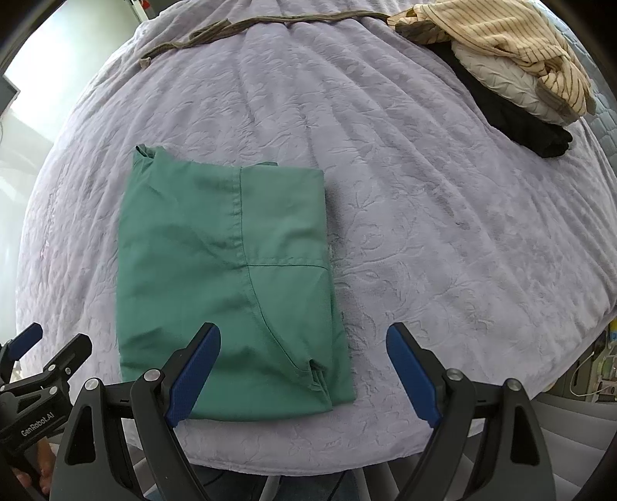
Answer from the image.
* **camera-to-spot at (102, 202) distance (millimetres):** 283
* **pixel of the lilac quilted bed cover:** (444, 215)
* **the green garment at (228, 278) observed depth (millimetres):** 225
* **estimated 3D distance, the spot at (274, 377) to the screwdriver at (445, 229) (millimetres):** not in this picture
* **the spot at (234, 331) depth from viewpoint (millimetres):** 207
